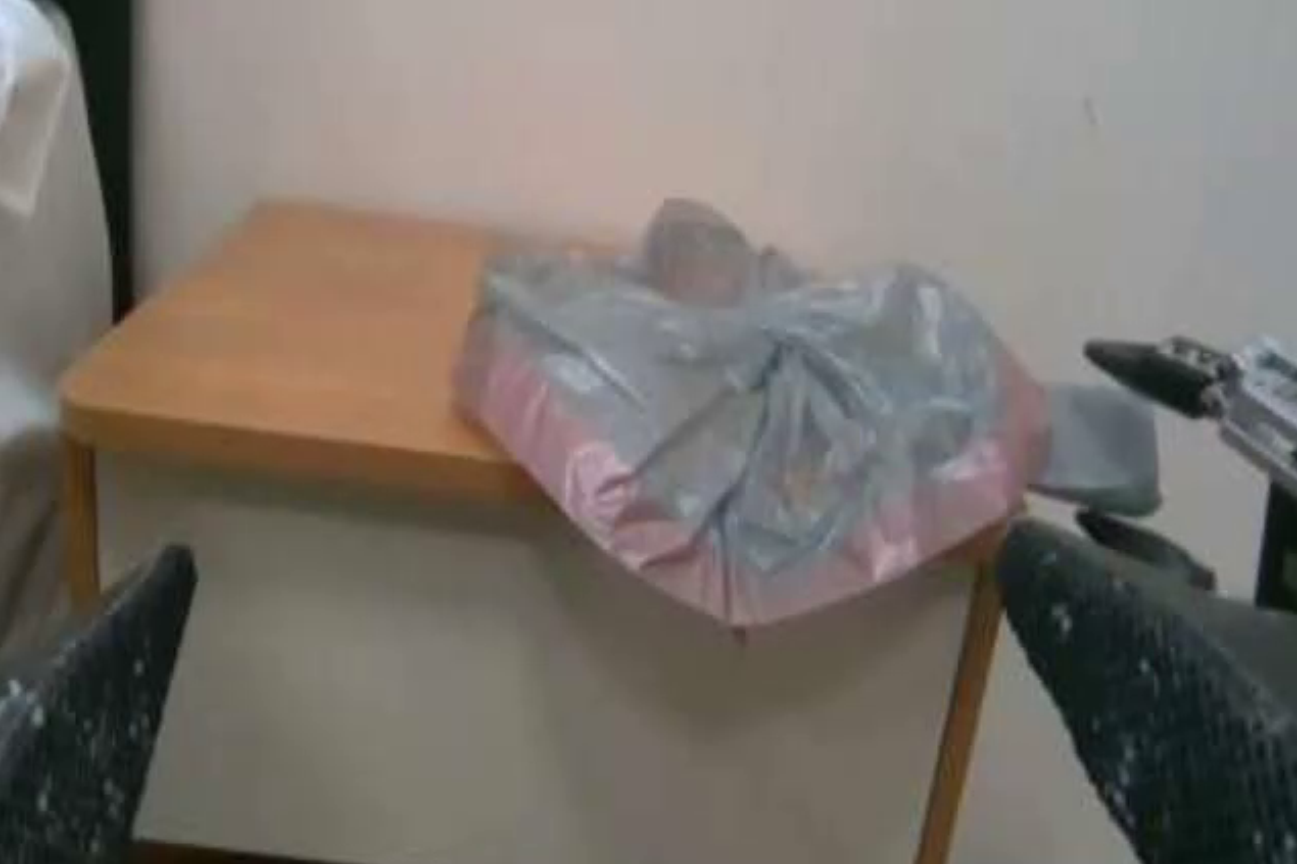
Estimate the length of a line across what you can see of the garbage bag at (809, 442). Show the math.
Real size ≈ 22.2 cm
Edge pixels: (465, 343), (1018, 502)
Size in pixels = sqrt((1018 - 465)^2 + (502 - 343)^2) = 575 px
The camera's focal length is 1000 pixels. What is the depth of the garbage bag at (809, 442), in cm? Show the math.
Depth = focal length * real size / size in pixels = 1000 * 22.2 / 575 = 38.6 cm
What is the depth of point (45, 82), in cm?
48.6
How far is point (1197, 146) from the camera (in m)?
0.692
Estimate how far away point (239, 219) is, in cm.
65.2
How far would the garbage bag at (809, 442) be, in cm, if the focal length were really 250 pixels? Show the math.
Depth = focal length * real size / size in pixels = 250 * 22.2 / 575 = 9.7 cm
